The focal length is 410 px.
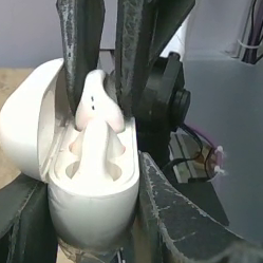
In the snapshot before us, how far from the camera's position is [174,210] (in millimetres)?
93

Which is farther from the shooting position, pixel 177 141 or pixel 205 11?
pixel 205 11

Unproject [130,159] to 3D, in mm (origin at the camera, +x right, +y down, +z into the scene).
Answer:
(0, 8, 117)

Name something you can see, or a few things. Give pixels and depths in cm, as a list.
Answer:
- white charging case (92, 218): 10.3 cm

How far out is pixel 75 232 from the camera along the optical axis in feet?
0.35

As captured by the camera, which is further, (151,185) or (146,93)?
(146,93)

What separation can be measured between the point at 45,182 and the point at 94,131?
20 mm

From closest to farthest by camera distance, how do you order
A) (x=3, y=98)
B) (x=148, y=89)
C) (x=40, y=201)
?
(x=40, y=201) → (x=148, y=89) → (x=3, y=98)

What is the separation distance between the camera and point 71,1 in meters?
0.13

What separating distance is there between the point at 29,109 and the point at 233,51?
0.72 metres

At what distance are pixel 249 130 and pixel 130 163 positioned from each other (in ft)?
1.69

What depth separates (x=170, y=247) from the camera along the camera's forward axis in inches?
2.67

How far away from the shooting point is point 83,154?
11.1 cm

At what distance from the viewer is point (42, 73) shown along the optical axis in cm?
12.3

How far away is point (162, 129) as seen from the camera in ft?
1.46

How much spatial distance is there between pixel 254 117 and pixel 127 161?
547 millimetres

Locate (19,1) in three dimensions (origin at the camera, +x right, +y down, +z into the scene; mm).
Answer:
(-187, -216, 663)

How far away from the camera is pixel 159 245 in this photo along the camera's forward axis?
7.4 cm
